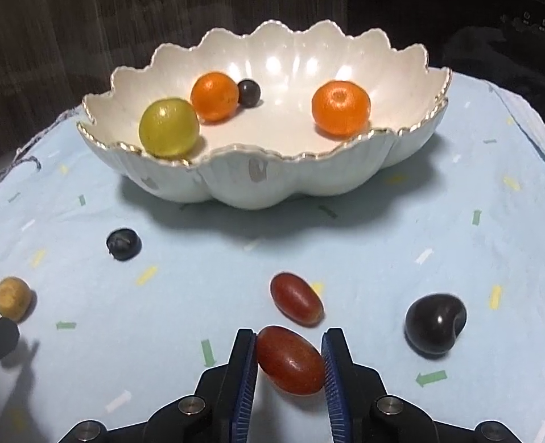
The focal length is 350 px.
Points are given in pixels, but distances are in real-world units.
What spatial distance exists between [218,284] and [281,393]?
0.070 meters

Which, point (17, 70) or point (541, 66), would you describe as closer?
point (541, 66)

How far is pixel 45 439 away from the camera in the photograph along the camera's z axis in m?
0.119

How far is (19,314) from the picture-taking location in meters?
0.169

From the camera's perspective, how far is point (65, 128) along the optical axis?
0.357 m

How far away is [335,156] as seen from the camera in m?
0.159

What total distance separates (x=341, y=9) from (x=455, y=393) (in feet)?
2.253

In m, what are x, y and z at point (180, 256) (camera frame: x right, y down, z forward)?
(-0.054, 0.020, 0.200)

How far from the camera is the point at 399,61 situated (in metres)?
0.279

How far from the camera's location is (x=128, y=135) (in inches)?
10.48

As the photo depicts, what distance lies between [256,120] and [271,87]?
0.065 metres

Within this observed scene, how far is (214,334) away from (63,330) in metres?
0.092

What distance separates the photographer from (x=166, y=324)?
0.167 m

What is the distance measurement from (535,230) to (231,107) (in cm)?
26.2

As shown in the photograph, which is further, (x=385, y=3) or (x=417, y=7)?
(x=385, y=3)

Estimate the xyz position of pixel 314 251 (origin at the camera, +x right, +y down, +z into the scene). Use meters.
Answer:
(0.023, 0.017, 0.194)

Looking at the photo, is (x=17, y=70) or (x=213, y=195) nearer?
(x=213, y=195)

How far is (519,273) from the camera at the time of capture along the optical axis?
16.3 centimetres

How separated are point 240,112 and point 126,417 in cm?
26.8

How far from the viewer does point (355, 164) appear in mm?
167

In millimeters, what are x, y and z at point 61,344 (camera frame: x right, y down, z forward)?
(-118, 65, 160)

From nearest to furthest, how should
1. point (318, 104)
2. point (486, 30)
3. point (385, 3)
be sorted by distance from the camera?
point (318, 104)
point (486, 30)
point (385, 3)

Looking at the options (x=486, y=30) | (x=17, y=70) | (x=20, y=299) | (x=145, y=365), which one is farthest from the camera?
(x=17, y=70)
